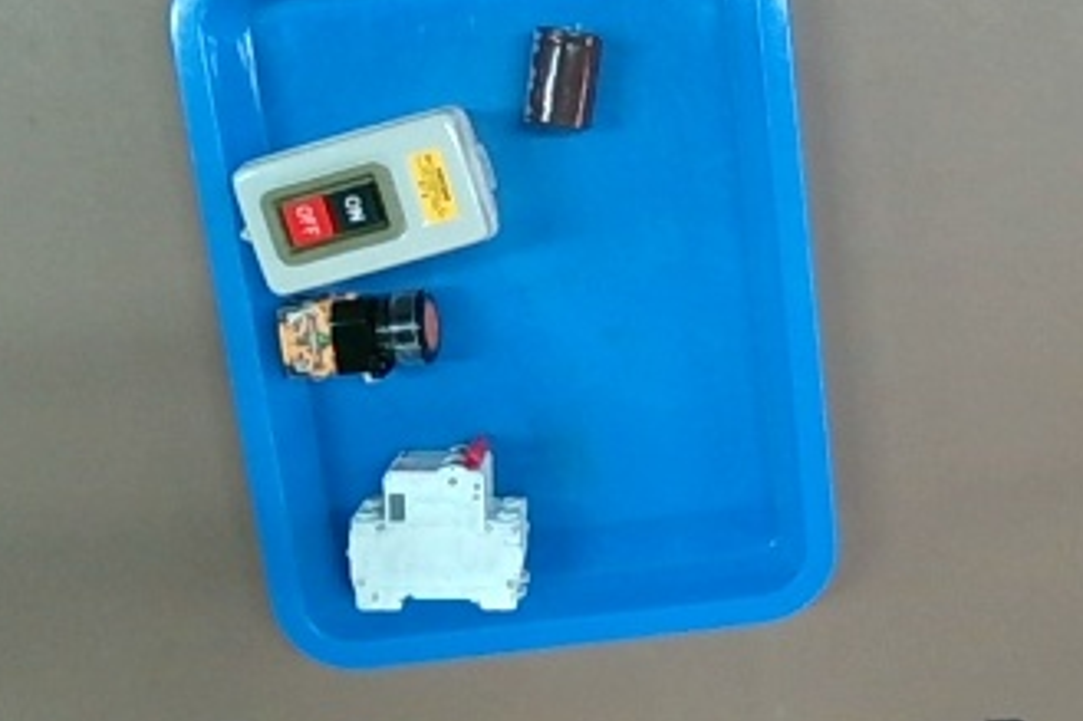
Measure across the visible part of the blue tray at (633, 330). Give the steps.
Physical size: about 26.0 cm
Opposite edges: (221, 314), (806, 249)
Size in the image = sqrt((806 - 221)^2 + (314 - 249)^2) = 589 px
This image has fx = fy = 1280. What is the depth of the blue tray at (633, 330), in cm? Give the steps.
Depth = focal length * physical size / size in the image = 1280 * 26.0 / 589 = 56.5 cm
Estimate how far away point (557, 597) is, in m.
0.603
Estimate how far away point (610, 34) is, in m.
0.575
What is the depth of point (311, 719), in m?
0.631
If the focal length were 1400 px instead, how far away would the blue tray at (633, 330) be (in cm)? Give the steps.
Depth = focal length * physical size / size in the image = 1400 * 26.0 / 589 = 61.8 cm
